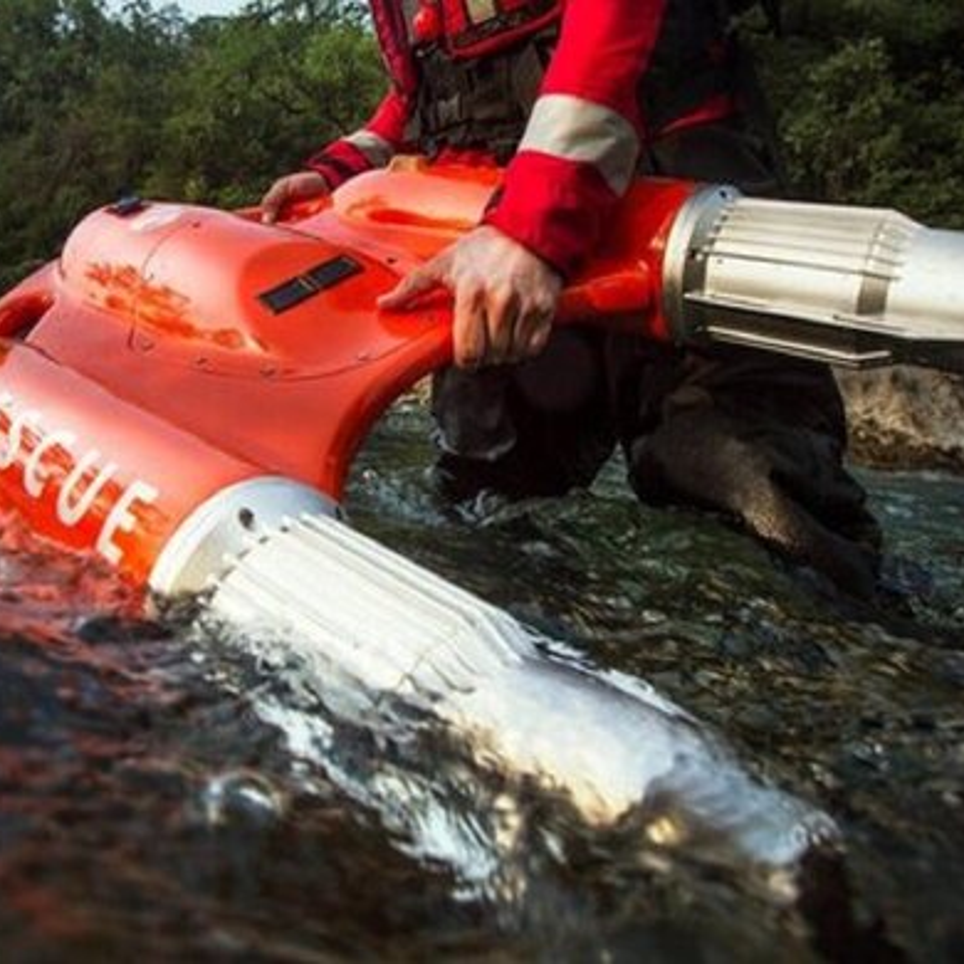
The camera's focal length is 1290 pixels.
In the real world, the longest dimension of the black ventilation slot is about 9.3 centimeters.
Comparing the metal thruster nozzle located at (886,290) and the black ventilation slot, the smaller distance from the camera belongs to the metal thruster nozzle.
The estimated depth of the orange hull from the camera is 112.1 centimeters.
